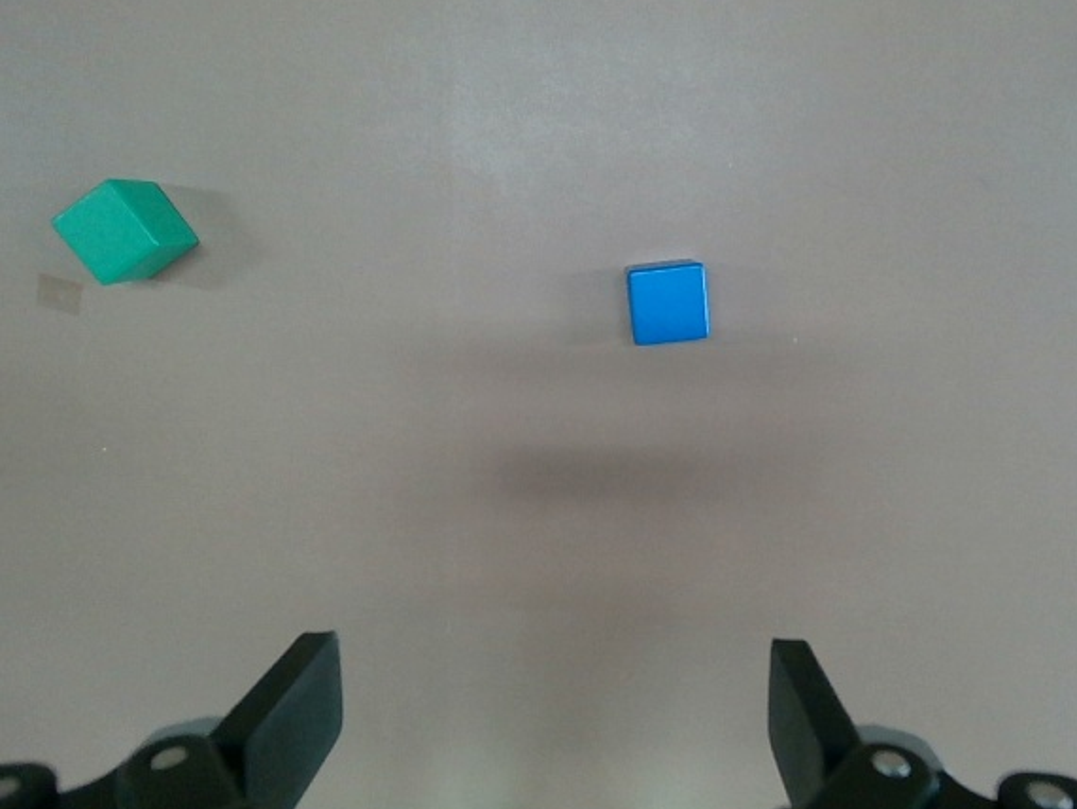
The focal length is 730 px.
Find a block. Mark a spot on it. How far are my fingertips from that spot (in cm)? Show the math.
Where the fingertips would meet: at (561, 653), depth ≈ 16.4 cm
Block: at (123, 227), depth ≈ 45.6 cm
Forward = object depth - fingertip depth = 45.6 - 16.4 = 29.2 cm
Right of the fingertips ≈ -29.5 cm
Down from the fingertips ≈ -16.0 cm
Total distance = sqrt(forward^2 + right^2 + down^2) = sqrt(29.2^2 + (-29.5)^2 + (-16.0)^2) = 44.5 cm
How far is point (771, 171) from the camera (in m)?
0.505
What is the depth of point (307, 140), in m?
0.494
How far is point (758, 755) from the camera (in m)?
0.621
